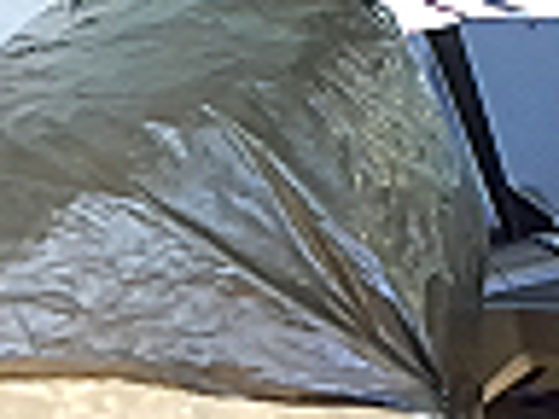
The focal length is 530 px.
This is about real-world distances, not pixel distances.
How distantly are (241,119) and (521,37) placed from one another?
0.51 meters

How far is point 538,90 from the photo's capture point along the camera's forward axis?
53.8 centimetres

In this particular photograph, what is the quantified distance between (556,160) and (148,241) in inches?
19.76

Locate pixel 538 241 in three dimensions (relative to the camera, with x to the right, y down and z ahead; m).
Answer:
(0.216, 0.027, 0.420)

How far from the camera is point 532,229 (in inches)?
19.44

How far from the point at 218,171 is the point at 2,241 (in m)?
0.06

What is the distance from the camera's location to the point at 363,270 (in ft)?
0.43

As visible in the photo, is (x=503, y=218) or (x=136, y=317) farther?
(x=503, y=218)

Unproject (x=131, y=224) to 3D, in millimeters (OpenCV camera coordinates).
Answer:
(-37, 4, 140)

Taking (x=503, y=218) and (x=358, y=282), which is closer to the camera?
(x=358, y=282)

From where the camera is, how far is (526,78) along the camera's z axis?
53.9 centimetres

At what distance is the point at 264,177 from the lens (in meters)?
0.14

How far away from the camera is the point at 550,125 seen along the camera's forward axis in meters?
0.53

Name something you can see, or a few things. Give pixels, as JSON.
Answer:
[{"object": "trash bag", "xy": [171, 200]}]

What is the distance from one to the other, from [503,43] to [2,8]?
635mm

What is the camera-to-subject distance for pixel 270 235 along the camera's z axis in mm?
135

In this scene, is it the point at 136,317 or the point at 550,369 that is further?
the point at 550,369

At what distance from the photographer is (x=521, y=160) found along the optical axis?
0.51 meters
